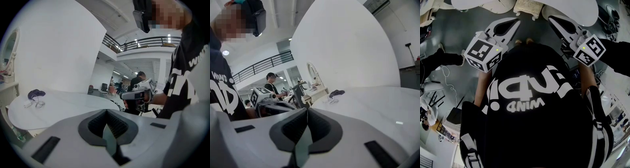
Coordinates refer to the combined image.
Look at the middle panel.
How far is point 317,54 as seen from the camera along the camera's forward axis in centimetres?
112.9

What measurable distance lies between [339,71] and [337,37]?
47.9 cm

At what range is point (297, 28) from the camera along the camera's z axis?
4.209 ft

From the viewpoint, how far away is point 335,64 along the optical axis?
0.877 m

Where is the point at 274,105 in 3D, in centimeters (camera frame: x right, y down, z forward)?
(-13.2, 7.5, 16.6)

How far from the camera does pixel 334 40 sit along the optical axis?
0.686 m

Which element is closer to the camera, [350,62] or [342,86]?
[350,62]

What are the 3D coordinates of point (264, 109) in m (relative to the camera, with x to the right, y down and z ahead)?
(-0.165, 0.090, 0.153)

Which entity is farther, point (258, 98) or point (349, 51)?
point (349, 51)

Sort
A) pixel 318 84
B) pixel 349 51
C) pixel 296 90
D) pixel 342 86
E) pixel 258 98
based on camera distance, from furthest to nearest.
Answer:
pixel 296 90, pixel 318 84, pixel 342 86, pixel 349 51, pixel 258 98

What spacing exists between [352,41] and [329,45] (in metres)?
0.380

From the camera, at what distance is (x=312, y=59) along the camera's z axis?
1385mm

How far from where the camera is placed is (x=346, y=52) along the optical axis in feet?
2.099

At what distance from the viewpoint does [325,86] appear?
1.367m

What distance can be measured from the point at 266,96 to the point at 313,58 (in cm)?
131.1

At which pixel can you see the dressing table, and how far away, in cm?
(318, 91), 127.7 cm

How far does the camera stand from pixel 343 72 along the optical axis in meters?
0.810

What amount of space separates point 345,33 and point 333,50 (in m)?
0.297
